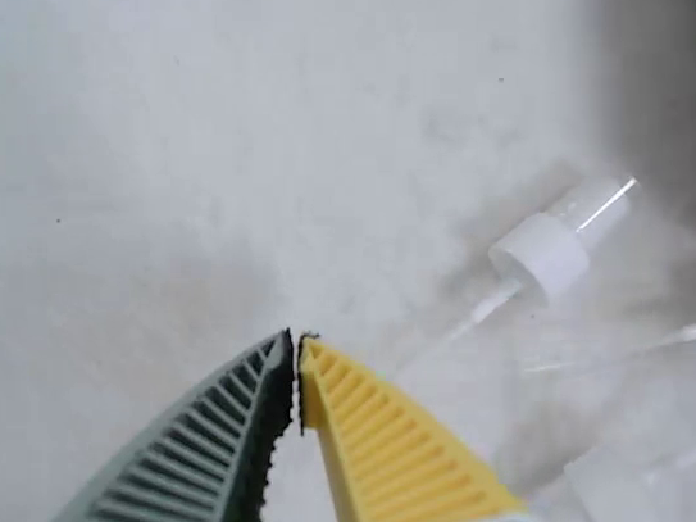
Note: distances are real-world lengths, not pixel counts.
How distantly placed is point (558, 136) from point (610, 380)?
7.5 cm

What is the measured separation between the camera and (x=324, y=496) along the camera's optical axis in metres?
0.17

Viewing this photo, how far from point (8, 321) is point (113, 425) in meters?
0.05

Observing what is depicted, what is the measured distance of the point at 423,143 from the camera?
0.605ft

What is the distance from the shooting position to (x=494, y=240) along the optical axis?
179 millimetres

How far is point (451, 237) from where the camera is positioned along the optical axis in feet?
0.59

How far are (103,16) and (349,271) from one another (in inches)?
4.88

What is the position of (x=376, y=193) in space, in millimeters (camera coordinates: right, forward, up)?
(9, 183, 21)

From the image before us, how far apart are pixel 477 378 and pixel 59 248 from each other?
0.14 m

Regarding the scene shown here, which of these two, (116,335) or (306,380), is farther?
(116,335)

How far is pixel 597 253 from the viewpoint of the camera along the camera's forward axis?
0.17 metres

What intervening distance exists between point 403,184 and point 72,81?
4.65 inches

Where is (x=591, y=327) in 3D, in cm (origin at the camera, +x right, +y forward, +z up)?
(7.2, 17.2, -2.0)

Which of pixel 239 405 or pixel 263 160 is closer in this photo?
pixel 239 405

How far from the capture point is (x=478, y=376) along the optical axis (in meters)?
0.17

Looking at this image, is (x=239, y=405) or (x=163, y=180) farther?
(x=163, y=180)

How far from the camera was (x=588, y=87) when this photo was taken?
0.605ft

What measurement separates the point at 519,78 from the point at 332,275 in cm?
8.7

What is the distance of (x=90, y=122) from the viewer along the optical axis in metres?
0.19

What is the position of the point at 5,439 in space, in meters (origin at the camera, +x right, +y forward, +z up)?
(-0.106, 0.178, -0.055)

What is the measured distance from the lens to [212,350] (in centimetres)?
17.8
